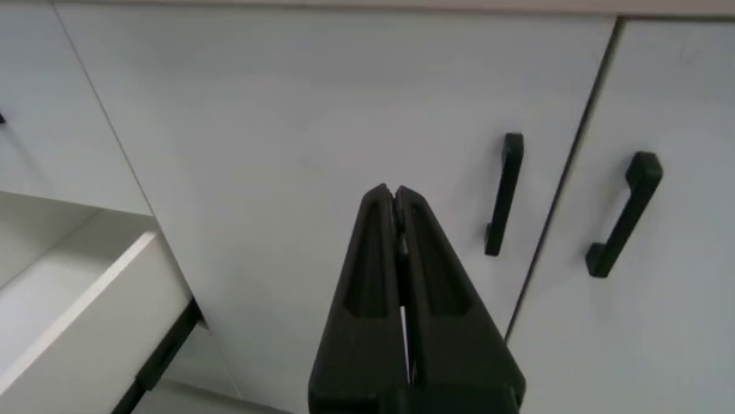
What's the z-distance of the cabinet doors near <344, 149> from the camera, in cm? Return JSON.
=> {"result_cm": 31.4}
Tell me how far into the scene pixel <632, 221> sits, measured from the camera. (Unit: cm) Return JSON.
=> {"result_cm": 26.7}
From this vantage point, how far off is pixel <700, 63>, in cm? Return JSON.
=> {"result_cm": 22.6}
how far between pixel <632, 221> and the cabinet doors near <344, 149>
(Unit: cm) Return JSON.
=> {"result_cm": 21.3}
Assess if pixel <164, 59> is at a larger distance from the camera than pixel <282, 175>. Return JSON.
=> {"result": false}
Pixel <312, 234> is how far from the camera, in cm? Return JSON.
=> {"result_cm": 38.6}
